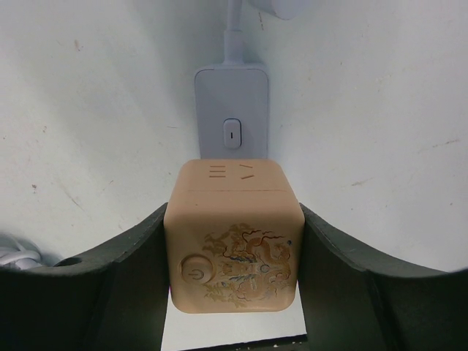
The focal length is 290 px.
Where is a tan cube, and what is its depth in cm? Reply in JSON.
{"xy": [235, 217], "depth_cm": 11.0}
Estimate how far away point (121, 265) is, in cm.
7.9
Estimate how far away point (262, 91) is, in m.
0.18
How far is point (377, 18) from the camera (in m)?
0.16
